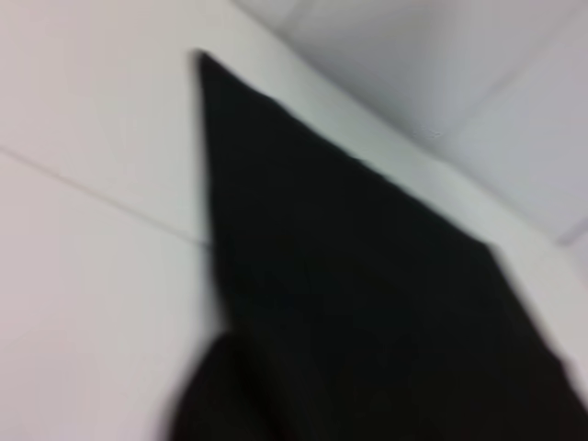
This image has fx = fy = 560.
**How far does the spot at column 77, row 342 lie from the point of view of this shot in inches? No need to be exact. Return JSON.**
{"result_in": 10}

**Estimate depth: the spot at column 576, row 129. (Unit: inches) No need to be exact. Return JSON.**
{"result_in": 39}

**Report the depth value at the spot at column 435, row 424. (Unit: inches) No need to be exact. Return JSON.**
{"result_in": 16}

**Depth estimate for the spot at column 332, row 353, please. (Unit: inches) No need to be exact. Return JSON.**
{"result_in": 15}

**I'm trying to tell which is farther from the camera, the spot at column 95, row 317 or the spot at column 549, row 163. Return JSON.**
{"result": "spot at column 549, row 163"}

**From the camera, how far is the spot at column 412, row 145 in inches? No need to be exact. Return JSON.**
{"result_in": 38}

